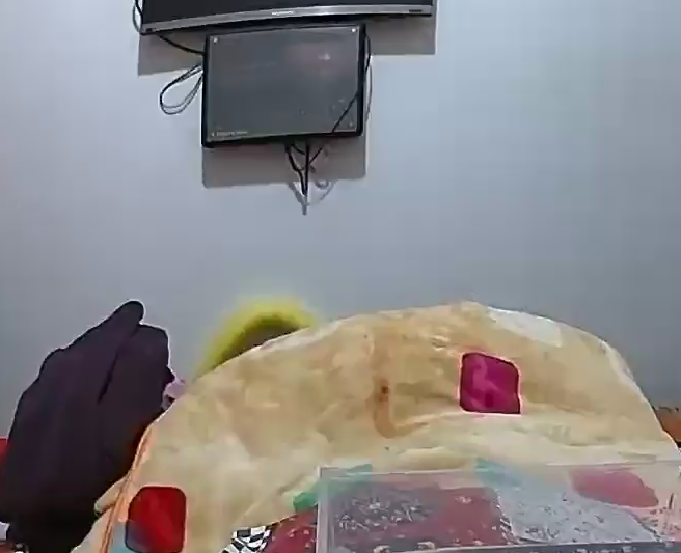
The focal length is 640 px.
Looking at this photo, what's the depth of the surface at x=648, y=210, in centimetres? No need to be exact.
Roughly 165 cm.
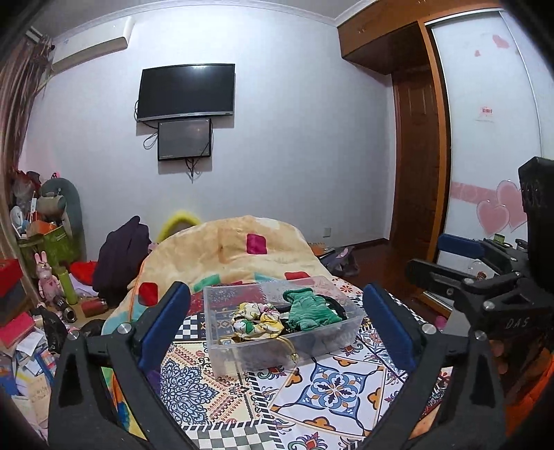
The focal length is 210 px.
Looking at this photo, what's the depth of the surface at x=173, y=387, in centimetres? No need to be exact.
Roughly 21 cm.
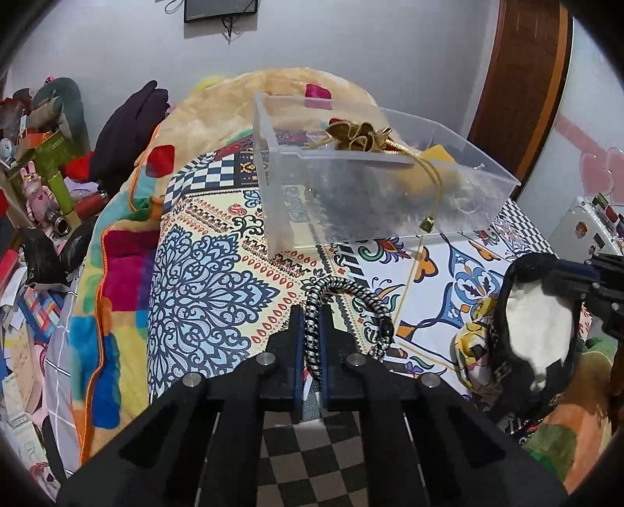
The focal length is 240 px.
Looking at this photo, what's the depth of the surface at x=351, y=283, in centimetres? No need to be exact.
Roughly 15 cm.
